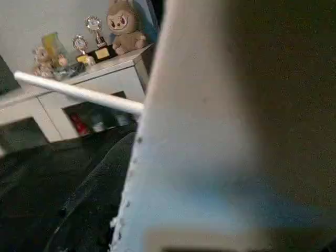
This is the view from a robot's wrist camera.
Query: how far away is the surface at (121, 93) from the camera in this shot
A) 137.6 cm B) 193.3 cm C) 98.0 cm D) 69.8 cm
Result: D) 69.8 cm
